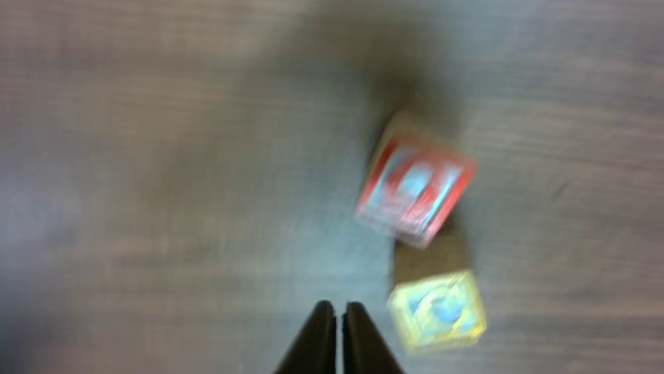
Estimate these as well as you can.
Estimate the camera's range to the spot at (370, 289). About 0.179 metres.
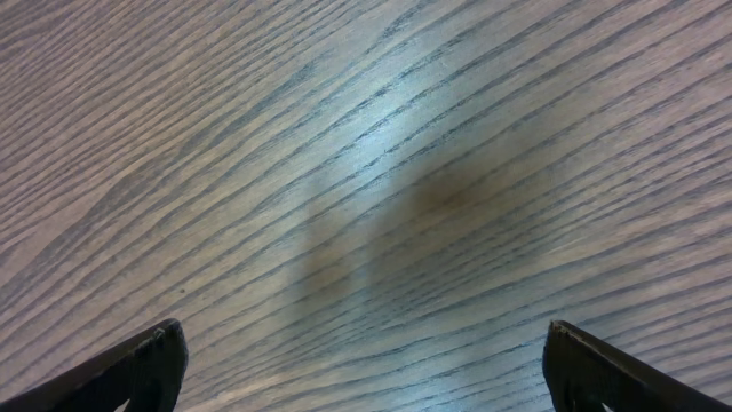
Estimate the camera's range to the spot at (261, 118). About 0.166 metres.
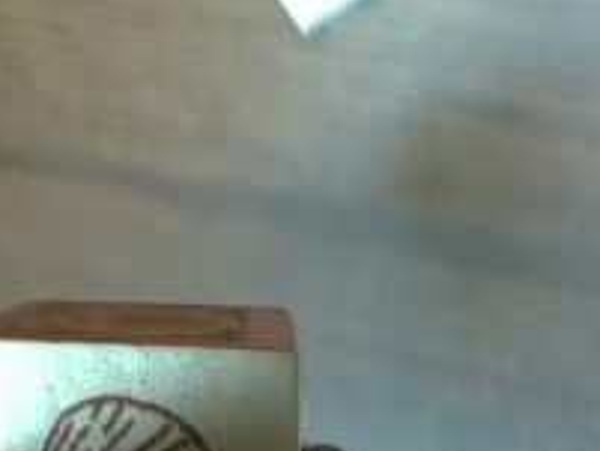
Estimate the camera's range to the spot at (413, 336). About 0.280 metres.
